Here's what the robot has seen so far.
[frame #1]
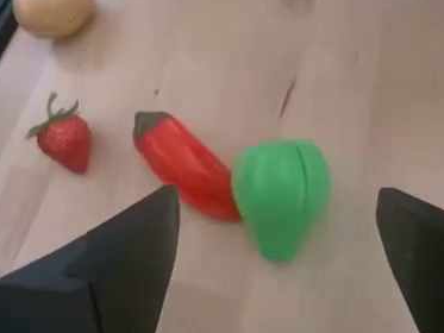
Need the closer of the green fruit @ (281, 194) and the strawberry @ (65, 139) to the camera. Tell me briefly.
The green fruit is nearer the lens.
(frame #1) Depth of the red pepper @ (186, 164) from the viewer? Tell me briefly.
I'd estimate 21.4 cm.
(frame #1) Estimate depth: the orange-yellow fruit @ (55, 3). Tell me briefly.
Maybe 27.2 cm.
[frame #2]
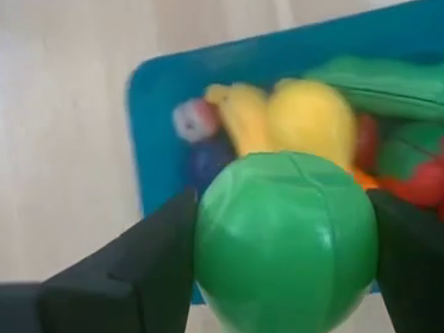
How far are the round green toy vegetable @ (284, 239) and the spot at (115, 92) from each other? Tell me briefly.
They're about 22.7 cm apart.
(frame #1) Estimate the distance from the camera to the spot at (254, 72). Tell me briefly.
It's 25.4 cm away.
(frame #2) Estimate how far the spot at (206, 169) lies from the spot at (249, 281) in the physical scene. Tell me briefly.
Best guess: 13.9 cm.
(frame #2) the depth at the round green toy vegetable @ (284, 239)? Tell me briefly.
About 8.5 cm from the camera.
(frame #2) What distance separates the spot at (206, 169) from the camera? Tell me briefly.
Close to 22.4 cm.
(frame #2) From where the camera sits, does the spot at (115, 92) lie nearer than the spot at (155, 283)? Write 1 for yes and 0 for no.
0
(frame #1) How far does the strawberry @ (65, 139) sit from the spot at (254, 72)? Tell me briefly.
About 12.6 cm.
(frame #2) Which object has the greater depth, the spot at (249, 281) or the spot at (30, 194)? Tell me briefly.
The more distant is the spot at (30, 194).
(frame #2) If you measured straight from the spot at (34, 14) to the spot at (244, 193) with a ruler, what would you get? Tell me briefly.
Best guess: 28.1 cm.
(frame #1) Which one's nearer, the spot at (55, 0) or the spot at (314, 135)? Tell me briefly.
The spot at (314, 135) is the nearer one.
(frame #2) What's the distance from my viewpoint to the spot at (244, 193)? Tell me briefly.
It's roughly 9.2 cm from the lens.
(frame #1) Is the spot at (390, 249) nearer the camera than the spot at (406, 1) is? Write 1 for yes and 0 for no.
1
